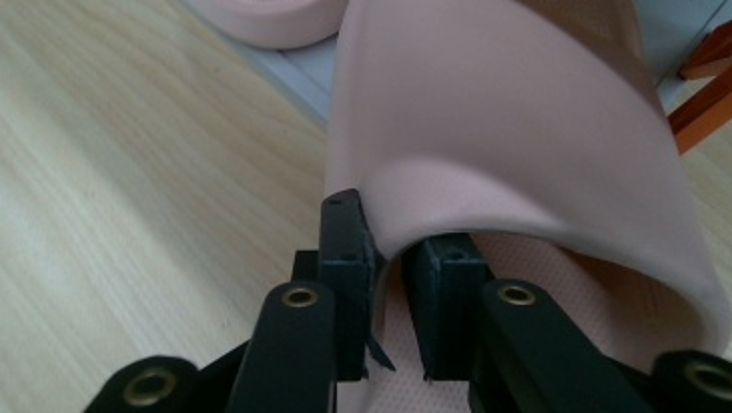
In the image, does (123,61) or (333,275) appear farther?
(123,61)

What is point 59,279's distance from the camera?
17.2 centimetres

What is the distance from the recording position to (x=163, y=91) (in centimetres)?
20.0

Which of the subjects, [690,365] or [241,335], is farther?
[241,335]

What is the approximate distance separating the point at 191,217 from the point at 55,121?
7.9cm

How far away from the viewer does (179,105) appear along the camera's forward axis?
0.199 meters

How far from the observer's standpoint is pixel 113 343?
0.168 m

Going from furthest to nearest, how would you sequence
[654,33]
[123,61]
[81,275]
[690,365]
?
[654,33], [123,61], [81,275], [690,365]

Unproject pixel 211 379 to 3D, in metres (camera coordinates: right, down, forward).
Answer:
(-0.023, 0.025, 0.063)

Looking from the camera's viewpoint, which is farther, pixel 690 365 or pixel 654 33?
pixel 654 33

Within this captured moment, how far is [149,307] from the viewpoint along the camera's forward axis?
0.174m

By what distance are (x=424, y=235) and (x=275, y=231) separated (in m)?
0.113

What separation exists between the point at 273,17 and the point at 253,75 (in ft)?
0.100

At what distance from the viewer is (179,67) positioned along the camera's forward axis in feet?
0.670

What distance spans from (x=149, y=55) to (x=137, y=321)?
4.93 inches

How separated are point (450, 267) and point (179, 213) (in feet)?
0.475

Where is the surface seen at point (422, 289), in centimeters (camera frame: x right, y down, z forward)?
(1.1, 1.6, 8.4)

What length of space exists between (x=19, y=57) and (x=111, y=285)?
0.401ft

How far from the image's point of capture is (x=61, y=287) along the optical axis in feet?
0.562

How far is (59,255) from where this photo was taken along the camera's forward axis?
0.175 meters

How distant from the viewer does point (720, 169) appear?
22.4 cm

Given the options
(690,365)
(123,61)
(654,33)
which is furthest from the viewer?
(654,33)

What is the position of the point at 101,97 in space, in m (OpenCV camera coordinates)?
(-0.124, -0.051, 0.195)
